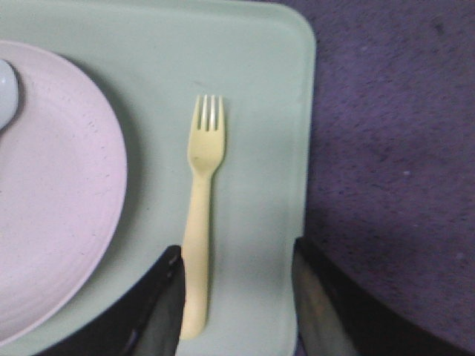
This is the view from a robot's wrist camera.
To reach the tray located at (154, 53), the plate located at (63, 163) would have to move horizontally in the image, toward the right.
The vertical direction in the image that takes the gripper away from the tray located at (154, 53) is down.
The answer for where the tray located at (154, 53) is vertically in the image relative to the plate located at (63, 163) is up.
